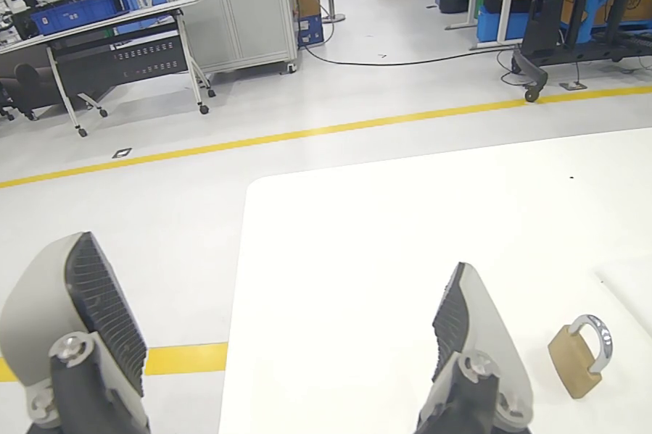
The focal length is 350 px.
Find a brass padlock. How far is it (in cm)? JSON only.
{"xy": [578, 370], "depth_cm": 23.6}
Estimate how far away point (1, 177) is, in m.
2.504
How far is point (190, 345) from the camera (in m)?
1.190
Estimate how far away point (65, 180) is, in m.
2.228
